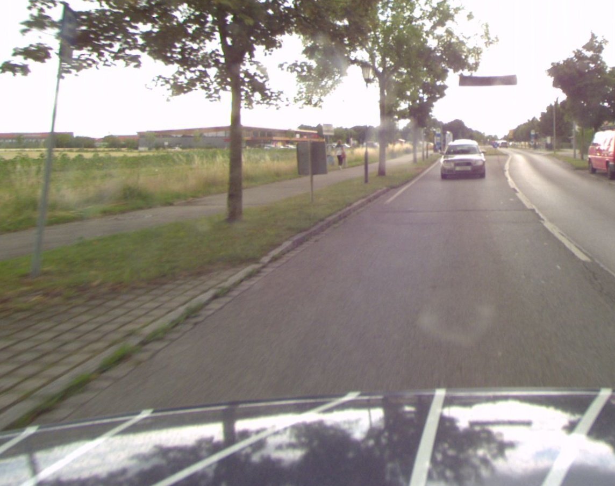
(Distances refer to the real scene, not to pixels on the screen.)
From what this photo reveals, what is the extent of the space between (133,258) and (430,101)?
23131mm

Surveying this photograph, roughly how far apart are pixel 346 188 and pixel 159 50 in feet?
30.2

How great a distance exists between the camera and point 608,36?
67.3ft

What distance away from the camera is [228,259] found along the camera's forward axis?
7.19 metres

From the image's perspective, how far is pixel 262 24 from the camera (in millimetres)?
7851

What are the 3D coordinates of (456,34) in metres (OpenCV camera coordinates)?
(5.50, -7.82, 17.04)

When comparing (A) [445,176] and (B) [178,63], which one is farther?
(A) [445,176]

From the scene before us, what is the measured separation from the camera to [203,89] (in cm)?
997

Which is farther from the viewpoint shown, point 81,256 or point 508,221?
point 508,221

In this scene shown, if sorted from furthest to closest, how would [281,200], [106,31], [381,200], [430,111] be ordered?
[430,111]
[281,200]
[381,200]
[106,31]

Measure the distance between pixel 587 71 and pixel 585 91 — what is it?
6.67 feet

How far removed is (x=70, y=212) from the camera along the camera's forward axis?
12453 millimetres

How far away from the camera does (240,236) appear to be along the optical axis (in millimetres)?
8562

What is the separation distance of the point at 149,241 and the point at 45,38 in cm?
316

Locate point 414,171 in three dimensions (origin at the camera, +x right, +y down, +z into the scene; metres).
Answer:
(5.20, -3.38, 23.63)

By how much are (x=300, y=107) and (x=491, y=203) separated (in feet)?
35.3

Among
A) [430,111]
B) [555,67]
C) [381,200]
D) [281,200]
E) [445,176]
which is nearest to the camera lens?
[381,200]

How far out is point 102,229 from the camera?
11170 mm

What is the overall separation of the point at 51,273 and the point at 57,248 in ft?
7.39

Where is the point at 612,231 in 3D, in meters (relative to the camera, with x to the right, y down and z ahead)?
(5.28, -0.07, 7.71)

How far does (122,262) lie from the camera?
290 inches

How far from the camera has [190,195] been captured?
15973 millimetres

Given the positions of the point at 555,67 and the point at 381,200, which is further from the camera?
the point at 555,67
